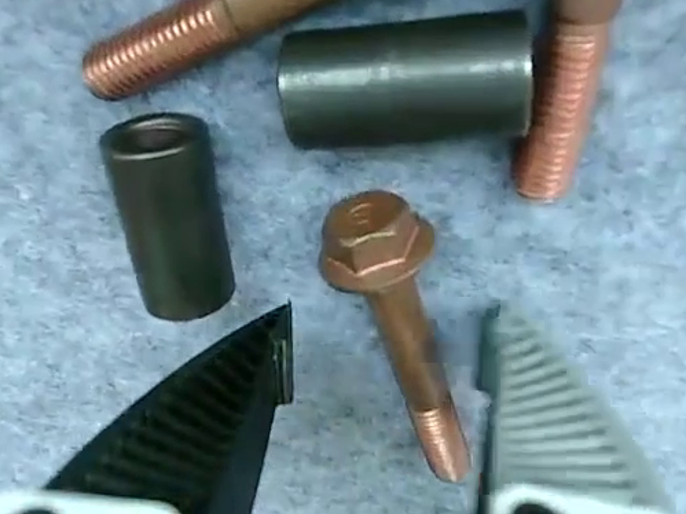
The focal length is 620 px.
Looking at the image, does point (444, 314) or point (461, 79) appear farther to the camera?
point (444, 314)

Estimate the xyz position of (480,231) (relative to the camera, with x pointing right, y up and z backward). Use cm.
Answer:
(2.4, 0.5, -11.1)

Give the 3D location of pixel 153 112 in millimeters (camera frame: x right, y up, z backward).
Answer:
(-33, 25, -106)

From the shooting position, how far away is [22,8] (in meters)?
0.098

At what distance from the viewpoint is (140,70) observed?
9.5 cm

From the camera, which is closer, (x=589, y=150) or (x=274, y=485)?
(x=589, y=150)

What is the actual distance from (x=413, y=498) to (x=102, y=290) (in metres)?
0.090

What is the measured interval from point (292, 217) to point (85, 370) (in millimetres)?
70

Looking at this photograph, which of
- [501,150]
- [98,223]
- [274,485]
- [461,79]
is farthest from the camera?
[274,485]

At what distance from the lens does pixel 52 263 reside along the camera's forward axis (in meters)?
0.129

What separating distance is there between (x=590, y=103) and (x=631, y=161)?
0.015 m

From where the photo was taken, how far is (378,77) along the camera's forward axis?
0.082 meters

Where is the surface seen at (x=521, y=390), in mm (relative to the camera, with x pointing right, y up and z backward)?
(27, -20, -97)

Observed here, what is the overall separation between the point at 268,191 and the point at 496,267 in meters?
0.044

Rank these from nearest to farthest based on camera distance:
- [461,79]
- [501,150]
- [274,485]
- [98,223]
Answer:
[461,79]
[501,150]
[98,223]
[274,485]

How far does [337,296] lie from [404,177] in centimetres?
3.0

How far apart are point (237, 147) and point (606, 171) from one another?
62mm

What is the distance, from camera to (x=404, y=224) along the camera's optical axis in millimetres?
100

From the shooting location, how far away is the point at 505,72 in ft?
0.262

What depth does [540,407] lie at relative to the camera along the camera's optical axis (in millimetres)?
94

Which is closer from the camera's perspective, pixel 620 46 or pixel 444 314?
pixel 620 46

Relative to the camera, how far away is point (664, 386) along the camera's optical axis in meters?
0.124

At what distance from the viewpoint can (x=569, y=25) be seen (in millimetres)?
81
